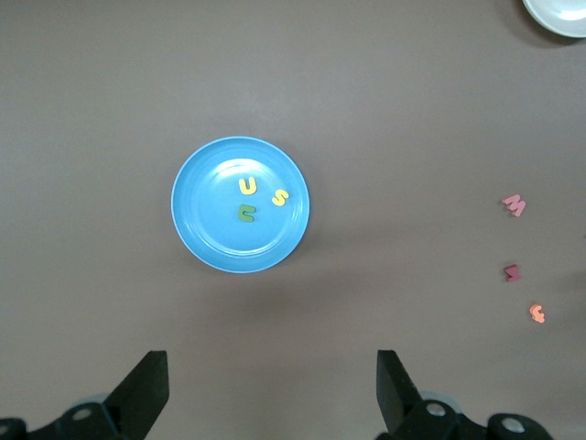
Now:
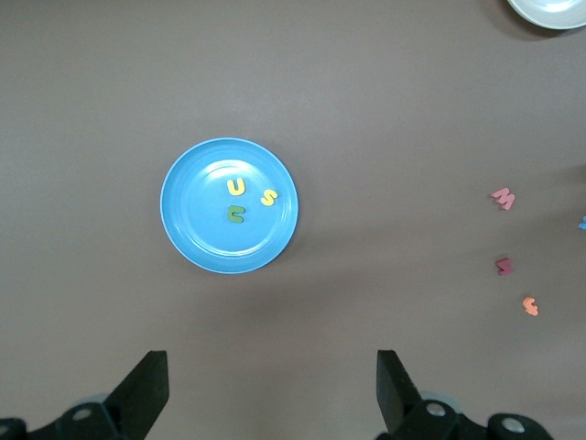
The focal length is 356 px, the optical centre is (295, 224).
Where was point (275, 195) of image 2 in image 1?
[286, 195]
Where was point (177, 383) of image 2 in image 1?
[182, 381]
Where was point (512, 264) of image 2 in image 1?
[520, 271]
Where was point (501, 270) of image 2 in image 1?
[509, 277]
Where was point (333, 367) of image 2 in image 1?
[339, 368]
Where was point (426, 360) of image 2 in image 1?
[431, 364]
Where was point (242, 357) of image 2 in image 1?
[248, 356]
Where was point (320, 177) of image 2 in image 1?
[332, 178]
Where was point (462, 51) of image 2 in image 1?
[478, 57]
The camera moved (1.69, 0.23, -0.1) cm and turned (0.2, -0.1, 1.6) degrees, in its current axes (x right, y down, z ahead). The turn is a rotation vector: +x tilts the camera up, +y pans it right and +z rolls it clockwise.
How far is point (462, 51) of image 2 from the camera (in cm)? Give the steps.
In image 1: (478, 57)
Lens distortion: small
Without the rotation = (478, 57) rotated by (-0.2, 0.1, -1.6) degrees = (474, 53)
Disparity in x = 474 - 462 = 12 px
Pixels from centre = 474 - 295 = 179 px
Depth = (focal length * move right - pixels from centre * move ahead) / disparity = (356 * 1.69 - 179 * (-0.1)) / 12 = (601.64 - (-17.9)) / 12 = 619.54 / 12 = 51.6 cm
